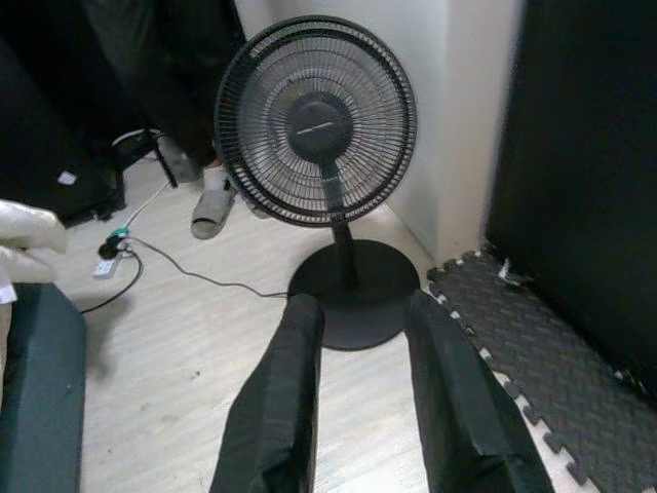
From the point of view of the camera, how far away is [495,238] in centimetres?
97.6

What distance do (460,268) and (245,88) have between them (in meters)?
0.638

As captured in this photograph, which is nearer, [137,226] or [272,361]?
[272,361]

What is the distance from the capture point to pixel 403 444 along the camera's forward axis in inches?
30.72

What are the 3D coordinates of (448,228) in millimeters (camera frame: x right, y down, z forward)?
(263, -38, 946)

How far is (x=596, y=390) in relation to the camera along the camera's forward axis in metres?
0.774

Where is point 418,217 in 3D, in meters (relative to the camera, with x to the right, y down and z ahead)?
(0.214, -0.069, 1.034)

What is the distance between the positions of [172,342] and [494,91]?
0.890m

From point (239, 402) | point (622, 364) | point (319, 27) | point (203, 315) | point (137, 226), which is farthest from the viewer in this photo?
point (137, 226)

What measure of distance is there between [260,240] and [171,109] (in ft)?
1.402

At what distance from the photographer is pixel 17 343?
0.797 meters

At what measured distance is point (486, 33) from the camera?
644 mm

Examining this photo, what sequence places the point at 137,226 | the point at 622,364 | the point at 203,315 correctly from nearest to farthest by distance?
1. the point at 622,364
2. the point at 203,315
3. the point at 137,226

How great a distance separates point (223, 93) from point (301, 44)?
148 mm

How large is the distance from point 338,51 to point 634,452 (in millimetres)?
831

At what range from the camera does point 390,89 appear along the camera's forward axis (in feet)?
2.257

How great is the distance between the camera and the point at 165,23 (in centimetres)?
102.9

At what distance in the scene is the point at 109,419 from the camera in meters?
0.905

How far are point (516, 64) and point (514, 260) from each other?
0.427 metres

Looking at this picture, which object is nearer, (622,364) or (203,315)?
(622,364)

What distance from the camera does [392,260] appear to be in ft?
3.476

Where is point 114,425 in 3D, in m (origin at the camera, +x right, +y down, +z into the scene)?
(-0.467, 0.389, 0.895)

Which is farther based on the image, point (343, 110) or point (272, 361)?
point (343, 110)
